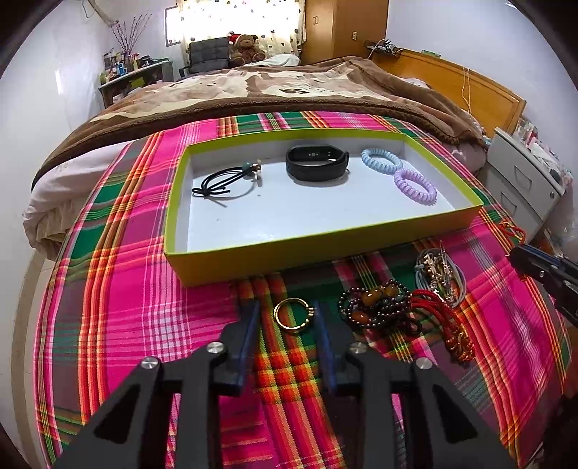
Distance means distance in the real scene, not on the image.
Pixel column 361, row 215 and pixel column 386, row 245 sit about 37 millimetres from each other.
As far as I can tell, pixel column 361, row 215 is 178 millimetres from the camera.
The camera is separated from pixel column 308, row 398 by 96 millimetres.
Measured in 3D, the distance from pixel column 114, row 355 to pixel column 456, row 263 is 268 millimetres.
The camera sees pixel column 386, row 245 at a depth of 153 millimetres.
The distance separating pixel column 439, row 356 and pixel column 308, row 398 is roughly 89 millimetres.
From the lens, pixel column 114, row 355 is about 97 millimetres away.
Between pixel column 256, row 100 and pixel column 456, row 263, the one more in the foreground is pixel column 456, row 263.
